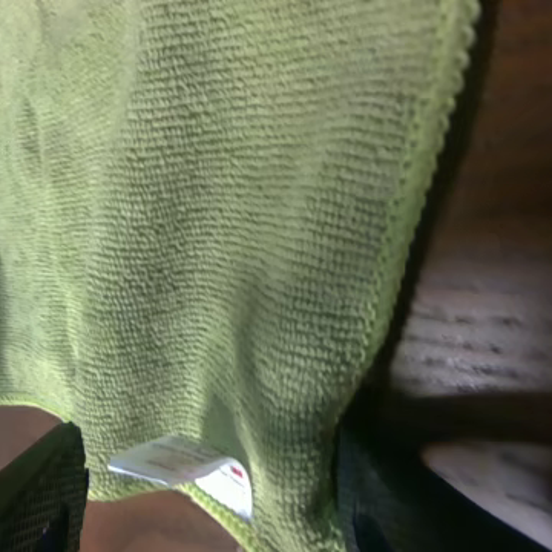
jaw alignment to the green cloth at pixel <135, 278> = Left 0.016 meters, then up 0.022 meters.
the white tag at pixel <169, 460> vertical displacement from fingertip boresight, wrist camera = Down 0.020 meters.
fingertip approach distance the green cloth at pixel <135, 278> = 0.034 meters.
